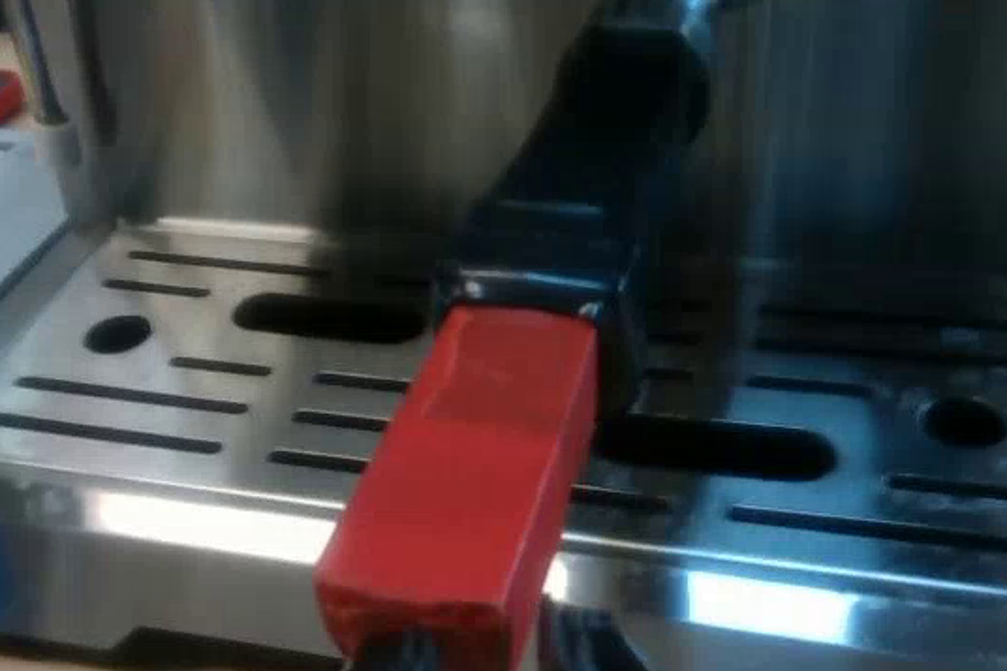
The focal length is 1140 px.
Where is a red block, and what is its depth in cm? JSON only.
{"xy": [472, 472], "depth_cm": 13.3}
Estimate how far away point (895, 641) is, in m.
0.226
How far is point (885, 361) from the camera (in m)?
0.287
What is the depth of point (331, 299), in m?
0.331
